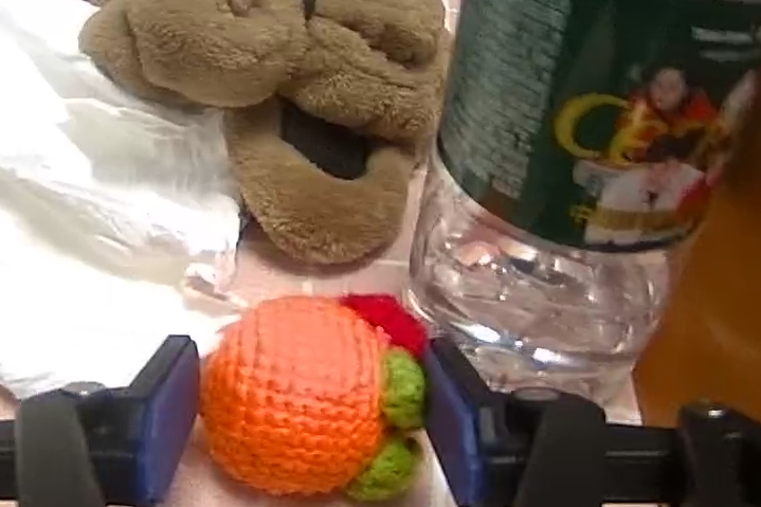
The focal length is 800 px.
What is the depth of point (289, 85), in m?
0.21
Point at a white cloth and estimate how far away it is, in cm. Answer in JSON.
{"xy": [39, 221], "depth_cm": 18.0}
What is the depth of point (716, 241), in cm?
15.3
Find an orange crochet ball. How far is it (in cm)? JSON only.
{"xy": [292, 383], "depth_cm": 14.8}
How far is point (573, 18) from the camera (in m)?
0.12
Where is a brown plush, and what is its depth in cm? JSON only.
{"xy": [322, 54], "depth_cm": 20.9}
